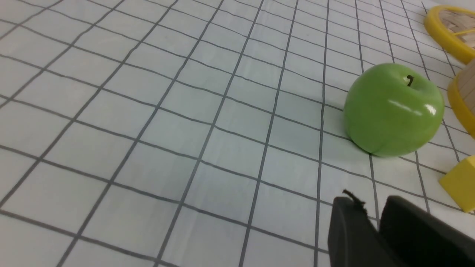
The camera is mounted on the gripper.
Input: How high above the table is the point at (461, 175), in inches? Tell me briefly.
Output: Relative to the table, the height of the point at (461, 175) is 0.9 inches.
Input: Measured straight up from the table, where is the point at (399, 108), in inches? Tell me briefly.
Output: Relative to the table, the height of the point at (399, 108) is 2.3 inches.
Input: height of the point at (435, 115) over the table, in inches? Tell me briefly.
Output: Relative to the table, the height of the point at (435, 115) is 2.3 inches.
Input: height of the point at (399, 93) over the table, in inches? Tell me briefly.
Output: Measured up from the table, the point at (399, 93) is at 2.5 inches.
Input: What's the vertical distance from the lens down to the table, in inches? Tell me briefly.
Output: The lens's height over the table is 7.7 inches.
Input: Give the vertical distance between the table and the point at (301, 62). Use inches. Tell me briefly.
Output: Relative to the table, the height of the point at (301, 62) is 0.0 inches.
